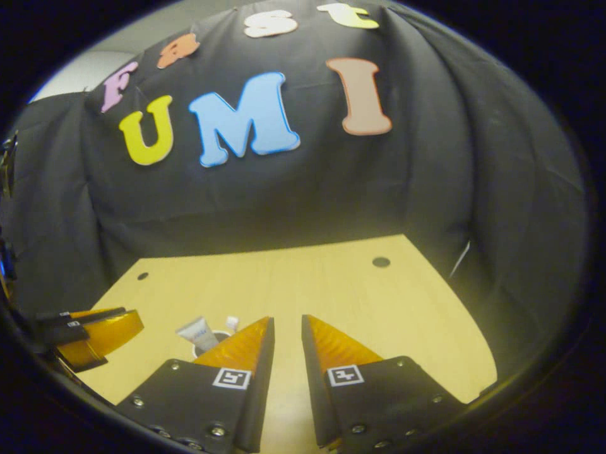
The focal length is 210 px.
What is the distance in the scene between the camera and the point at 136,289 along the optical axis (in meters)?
0.563

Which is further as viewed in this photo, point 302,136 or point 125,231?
point 125,231

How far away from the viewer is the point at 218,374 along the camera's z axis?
0.059 meters

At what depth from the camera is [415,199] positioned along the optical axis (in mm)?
601

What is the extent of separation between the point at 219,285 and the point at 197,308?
0.361 ft

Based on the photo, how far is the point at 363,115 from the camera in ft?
1.630

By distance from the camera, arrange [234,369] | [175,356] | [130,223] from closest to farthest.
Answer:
1. [234,369]
2. [175,356]
3. [130,223]

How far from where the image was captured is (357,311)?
389mm

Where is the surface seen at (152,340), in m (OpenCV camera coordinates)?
(-0.357, 0.304, 0.325)

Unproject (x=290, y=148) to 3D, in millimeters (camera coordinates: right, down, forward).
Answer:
(-30, -258, 562)

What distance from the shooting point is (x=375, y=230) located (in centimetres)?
67.8

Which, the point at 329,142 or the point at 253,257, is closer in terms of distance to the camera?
the point at 329,142

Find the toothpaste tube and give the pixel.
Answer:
(196,331)

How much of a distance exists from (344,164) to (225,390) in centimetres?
61.6

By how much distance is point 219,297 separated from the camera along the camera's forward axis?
494 millimetres

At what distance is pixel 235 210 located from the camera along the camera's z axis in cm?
67.9

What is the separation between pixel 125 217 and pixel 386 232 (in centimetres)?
113.5

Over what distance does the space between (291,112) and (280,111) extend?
1.19 inches
